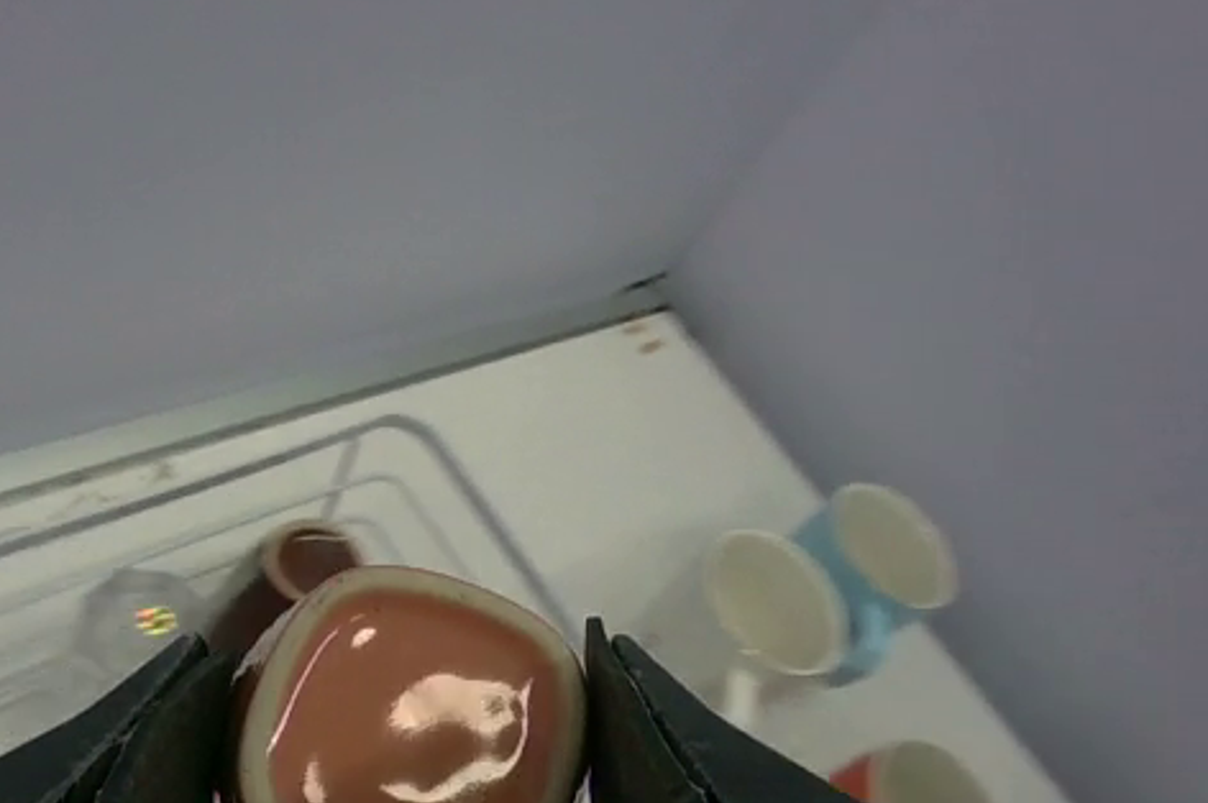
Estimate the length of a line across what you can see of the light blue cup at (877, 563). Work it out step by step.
Actual span: about 8.9 cm
Edge pixels: (857, 485), (895, 631)
Span in pixels = sqrt((895 - 857)^2 + (631 - 485)^2) = 151 px
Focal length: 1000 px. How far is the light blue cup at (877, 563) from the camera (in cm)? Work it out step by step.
Distance from the camera = focal length * actual span / span in pixels = 1000 * 8.9 / 151 = 58.9 cm
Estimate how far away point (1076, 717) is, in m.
0.70
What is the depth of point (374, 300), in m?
0.60
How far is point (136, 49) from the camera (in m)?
0.35
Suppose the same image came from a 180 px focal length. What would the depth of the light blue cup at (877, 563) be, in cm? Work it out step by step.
Distance from the camera = focal length * actual span / span in pixels = 180 * 8.9 / 151 = 10.6 cm
